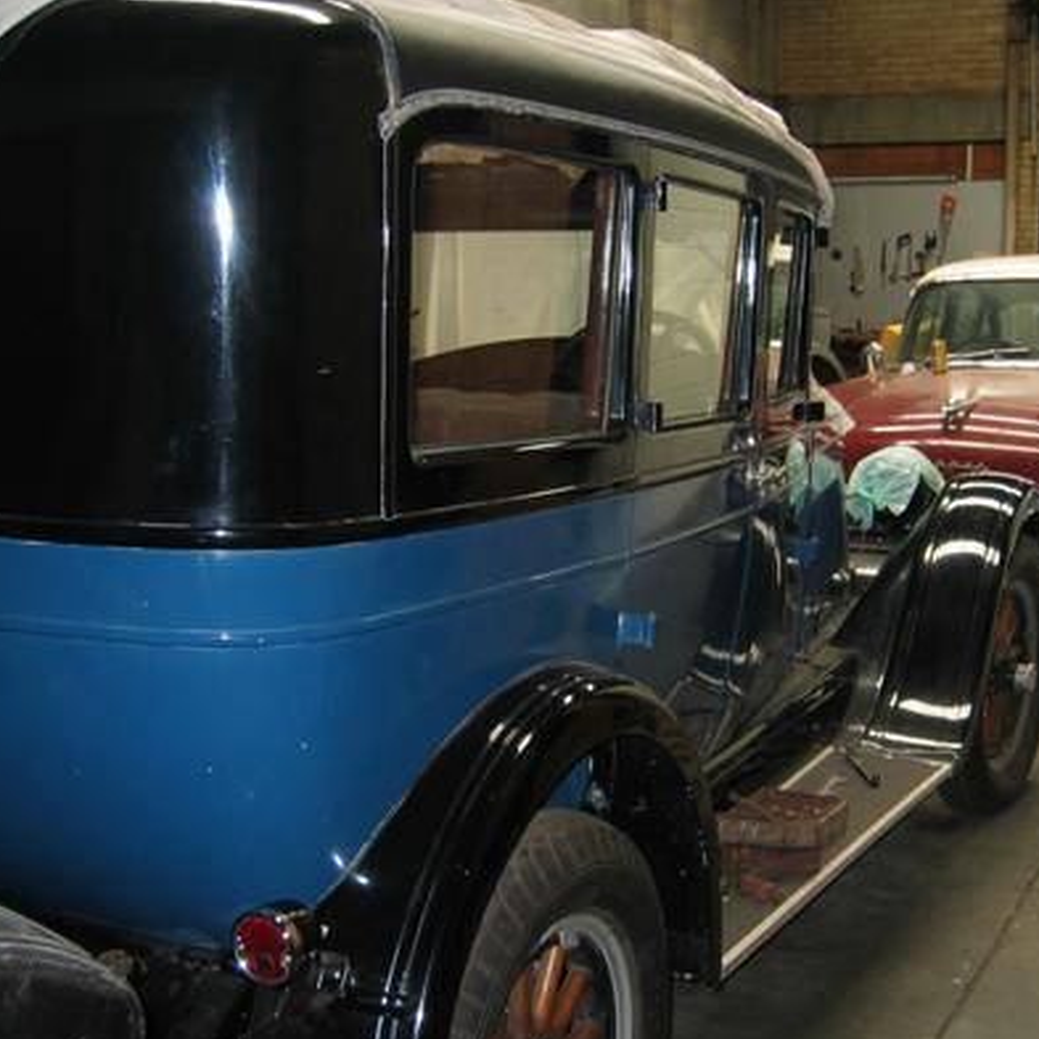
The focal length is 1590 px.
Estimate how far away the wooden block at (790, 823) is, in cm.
346.7
